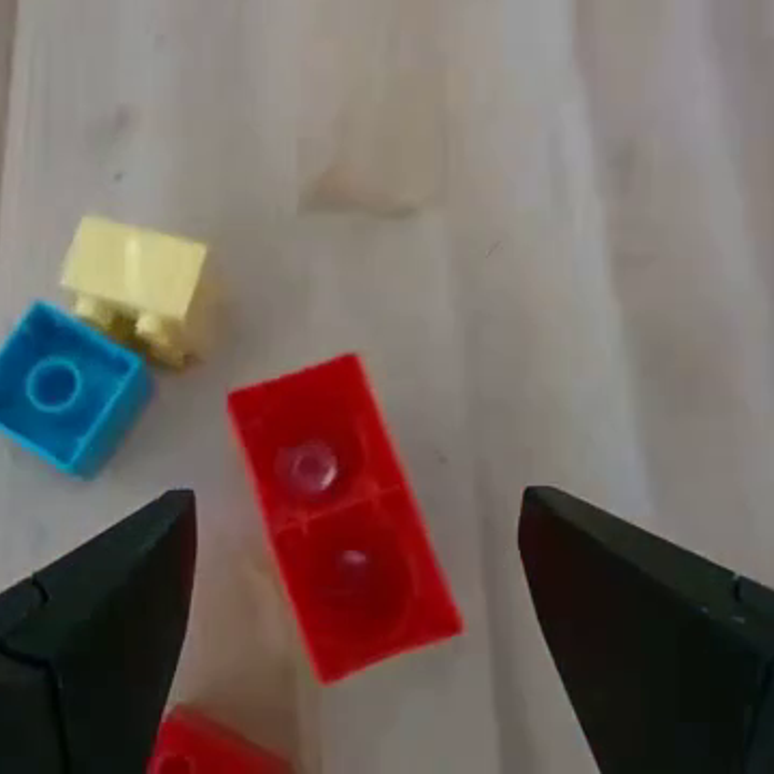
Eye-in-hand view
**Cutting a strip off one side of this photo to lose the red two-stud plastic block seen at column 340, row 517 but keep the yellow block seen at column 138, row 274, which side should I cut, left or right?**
Right

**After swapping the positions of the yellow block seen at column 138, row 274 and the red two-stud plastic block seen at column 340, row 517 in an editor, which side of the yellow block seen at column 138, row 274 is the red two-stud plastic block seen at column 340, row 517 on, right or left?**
Left

